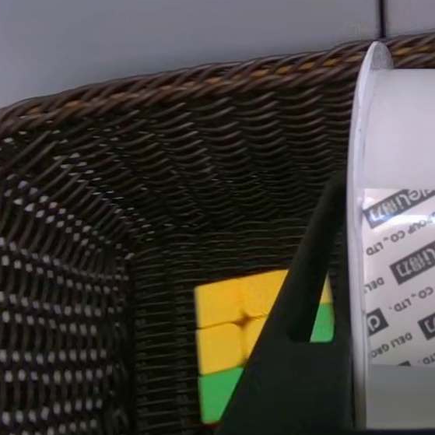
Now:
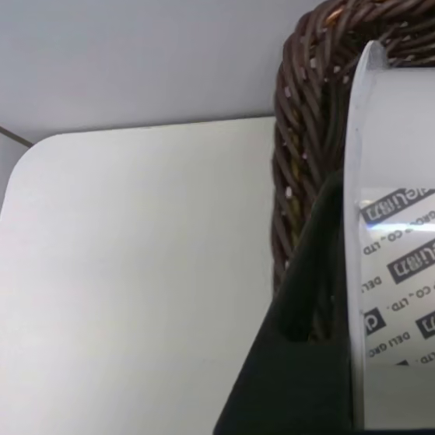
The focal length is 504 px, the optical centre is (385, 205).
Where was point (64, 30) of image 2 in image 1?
out of view
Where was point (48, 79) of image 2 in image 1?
out of view
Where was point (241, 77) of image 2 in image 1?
out of view
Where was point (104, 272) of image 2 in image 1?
out of view
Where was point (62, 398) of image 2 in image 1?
out of view
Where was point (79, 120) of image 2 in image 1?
out of view
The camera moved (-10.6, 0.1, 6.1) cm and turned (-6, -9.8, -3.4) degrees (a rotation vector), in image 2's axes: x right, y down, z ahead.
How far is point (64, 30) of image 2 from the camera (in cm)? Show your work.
Match in image 1: out of view, so can't triangulate
Depth ~ 22.3 cm
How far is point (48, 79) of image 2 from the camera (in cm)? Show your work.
Match in image 1: out of view, so can't triangulate
Depth ~ 26.0 cm
